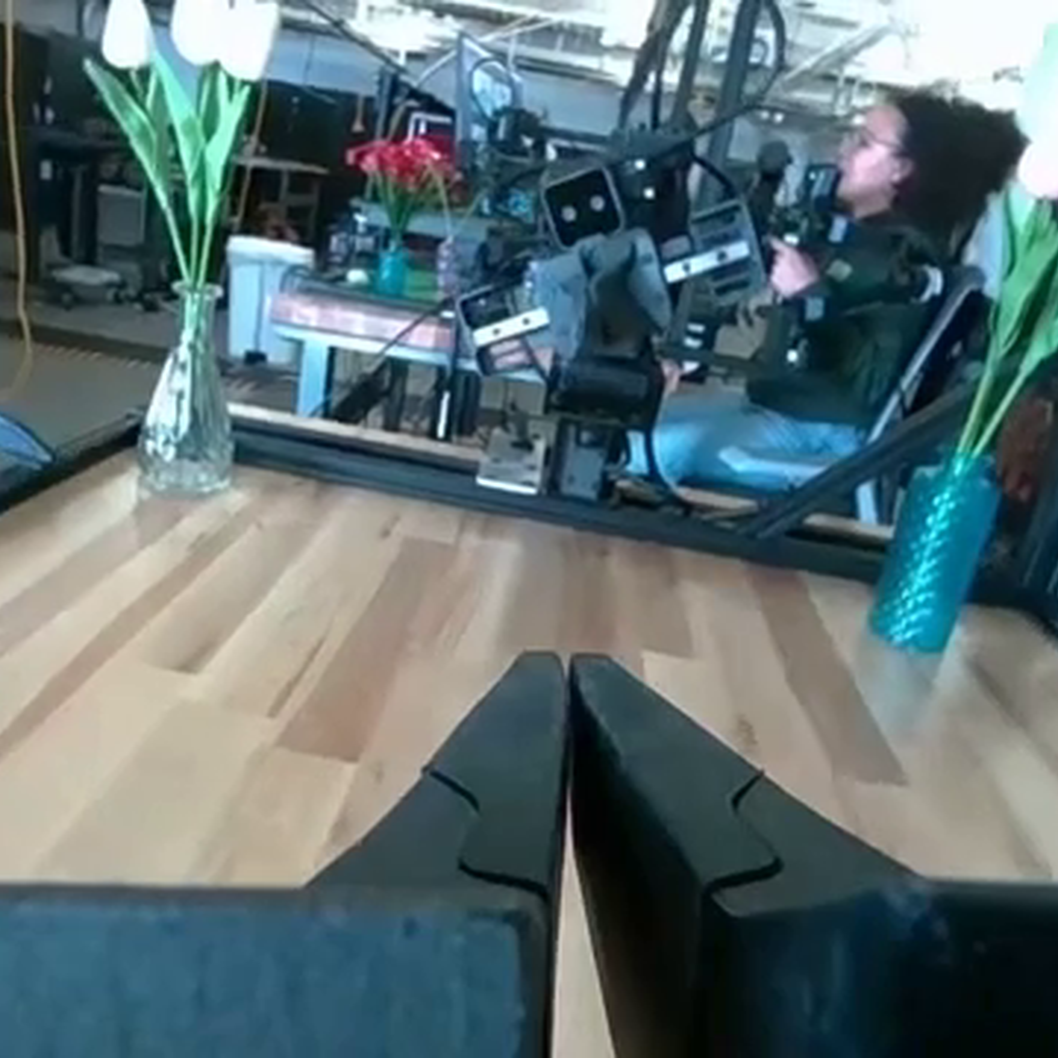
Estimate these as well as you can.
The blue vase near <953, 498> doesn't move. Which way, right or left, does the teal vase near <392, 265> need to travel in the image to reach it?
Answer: right
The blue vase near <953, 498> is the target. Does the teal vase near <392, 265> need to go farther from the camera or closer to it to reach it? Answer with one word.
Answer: closer
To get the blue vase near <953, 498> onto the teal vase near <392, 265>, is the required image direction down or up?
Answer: up
